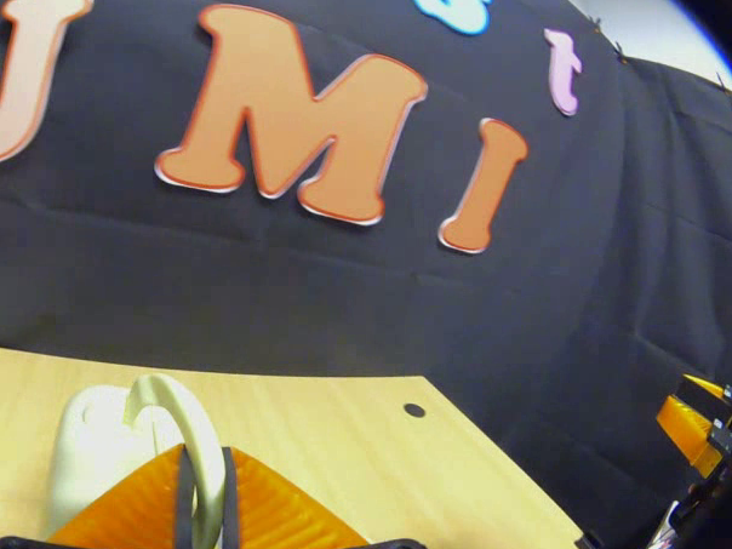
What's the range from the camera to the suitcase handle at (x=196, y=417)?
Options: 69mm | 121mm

121mm

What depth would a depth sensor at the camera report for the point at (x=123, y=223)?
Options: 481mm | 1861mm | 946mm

481mm

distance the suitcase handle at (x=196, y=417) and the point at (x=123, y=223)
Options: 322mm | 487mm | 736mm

487mm

